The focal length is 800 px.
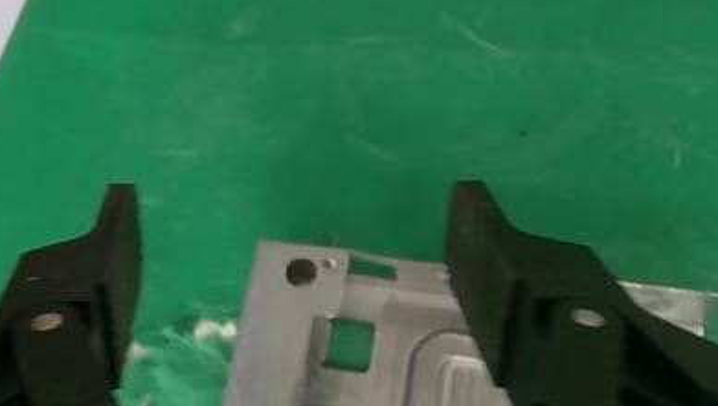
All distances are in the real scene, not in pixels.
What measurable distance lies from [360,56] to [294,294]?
0.084 metres

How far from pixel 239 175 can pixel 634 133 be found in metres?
0.112

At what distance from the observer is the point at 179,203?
9.24 inches

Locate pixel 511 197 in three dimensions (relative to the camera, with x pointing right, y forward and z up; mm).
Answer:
(41, 229, 2)

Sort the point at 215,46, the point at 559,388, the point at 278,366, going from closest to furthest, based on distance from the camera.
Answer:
the point at 559,388 → the point at 278,366 → the point at 215,46

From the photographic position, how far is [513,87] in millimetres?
246

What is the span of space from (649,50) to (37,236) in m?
0.190

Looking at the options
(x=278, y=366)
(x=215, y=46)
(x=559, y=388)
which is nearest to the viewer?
(x=559, y=388)

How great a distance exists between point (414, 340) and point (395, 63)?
9.0 centimetres

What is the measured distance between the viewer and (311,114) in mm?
246

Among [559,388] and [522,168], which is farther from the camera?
[522,168]

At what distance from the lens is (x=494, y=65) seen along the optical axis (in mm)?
249

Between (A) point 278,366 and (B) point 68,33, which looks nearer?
(A) point 278,366

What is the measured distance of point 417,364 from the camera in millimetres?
207

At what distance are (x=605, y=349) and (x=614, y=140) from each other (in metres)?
0.130

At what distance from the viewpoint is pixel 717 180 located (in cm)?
22.7

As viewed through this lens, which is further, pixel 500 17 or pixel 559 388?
pixel 500 17

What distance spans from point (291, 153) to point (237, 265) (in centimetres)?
3.9

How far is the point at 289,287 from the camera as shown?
0.708 ft

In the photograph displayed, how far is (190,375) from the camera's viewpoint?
210 mm

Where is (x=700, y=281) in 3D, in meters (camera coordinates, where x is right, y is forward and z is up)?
(0.084, 0.215, -0.020)

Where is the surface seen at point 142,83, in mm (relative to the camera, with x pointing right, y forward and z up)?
(-72, 257, 40)

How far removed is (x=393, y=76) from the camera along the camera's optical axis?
250 millimetres
